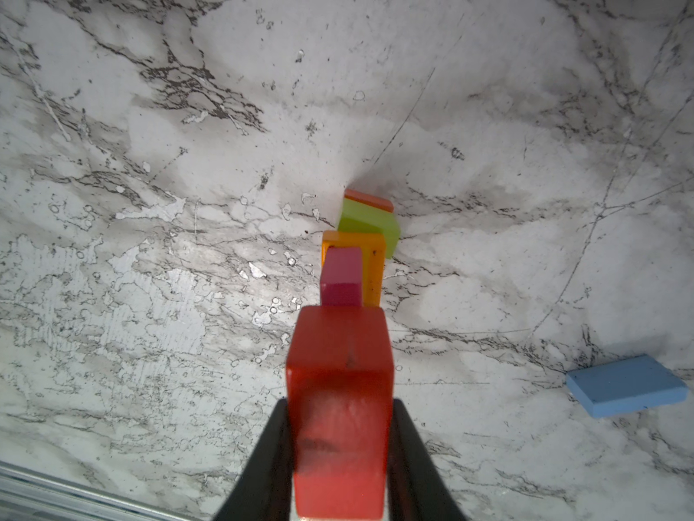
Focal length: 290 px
The picture puts the smooth red cube at (339, 356) at a depth of 80mm.
Of the surface at (99, 203) and the surface at (372, 431), the more remote from the camera is the surface at (99, 203).
Measured from the camera, the surface at (124, 130) is 163mm away.
From the viewpoint of this photo, the surface at (446, 392) is 245mm away.
Measured from the camera, the surface at (499, 385) is 242mm away.
The estimated distance from the surface at (505, 48) to the smooth red cube at (339, 356) is 166mm.
